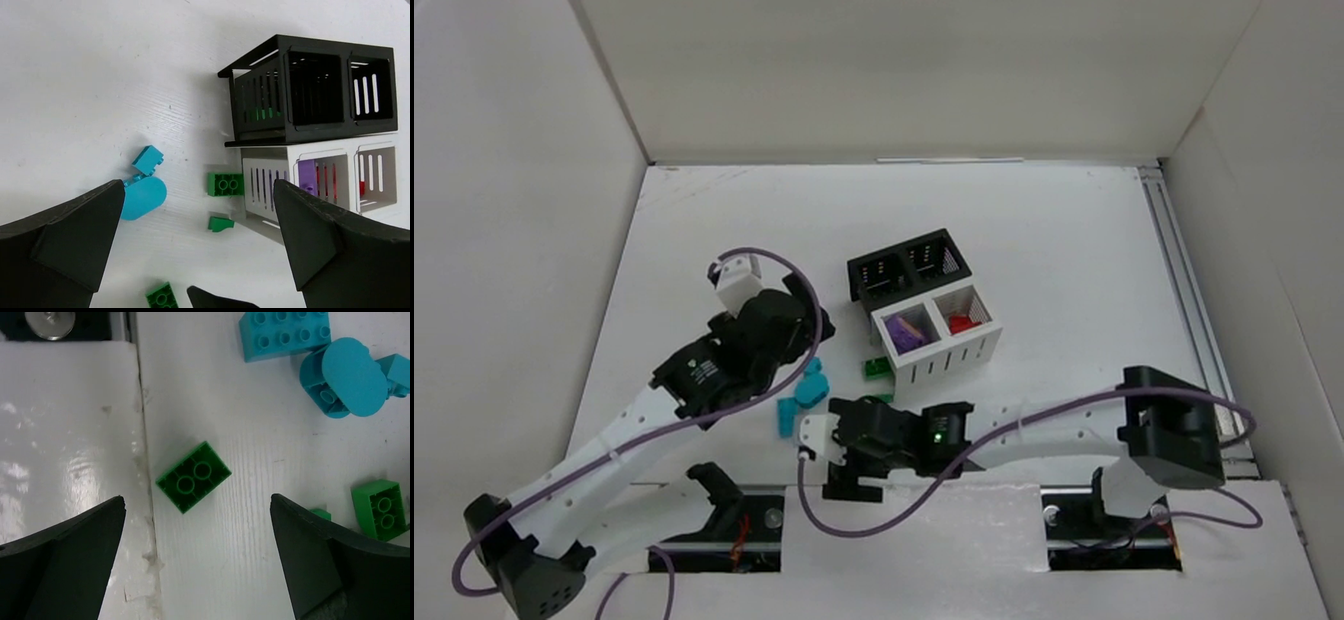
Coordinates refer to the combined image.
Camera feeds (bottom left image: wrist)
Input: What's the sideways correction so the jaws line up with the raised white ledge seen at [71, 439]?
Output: I need to move sideways to line up with the raised white ledge seen at [71, 439], and the move is 9 cm to the left.
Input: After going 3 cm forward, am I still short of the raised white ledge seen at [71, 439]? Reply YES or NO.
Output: YES.
